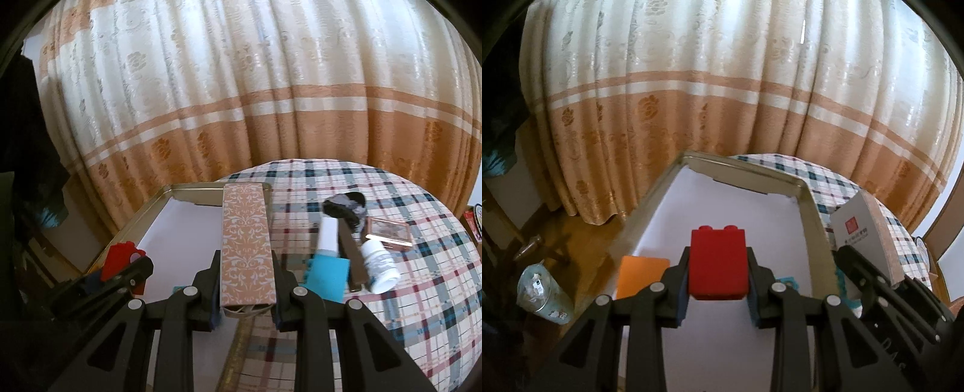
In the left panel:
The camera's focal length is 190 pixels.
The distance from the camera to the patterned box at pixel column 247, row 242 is 9.2 cm.
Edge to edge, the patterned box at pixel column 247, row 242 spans 2.5 cm.
